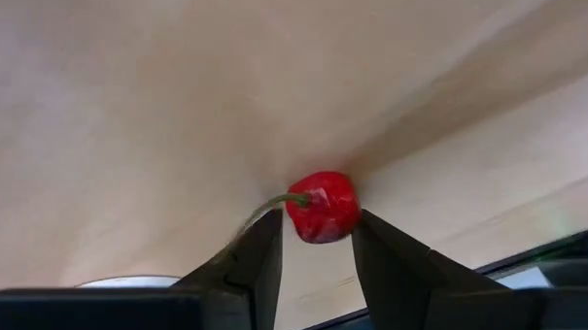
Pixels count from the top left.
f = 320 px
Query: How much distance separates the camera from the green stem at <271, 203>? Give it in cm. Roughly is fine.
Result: 11cm
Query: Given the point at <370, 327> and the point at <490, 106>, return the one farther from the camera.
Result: the point at <370, 327>
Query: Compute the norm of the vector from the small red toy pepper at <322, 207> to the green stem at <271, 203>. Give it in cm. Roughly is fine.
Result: 2cm
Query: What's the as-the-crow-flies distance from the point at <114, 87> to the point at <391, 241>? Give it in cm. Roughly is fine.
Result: 7cm
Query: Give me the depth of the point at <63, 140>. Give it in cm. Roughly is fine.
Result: 8cm
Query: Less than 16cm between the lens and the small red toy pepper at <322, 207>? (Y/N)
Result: Y
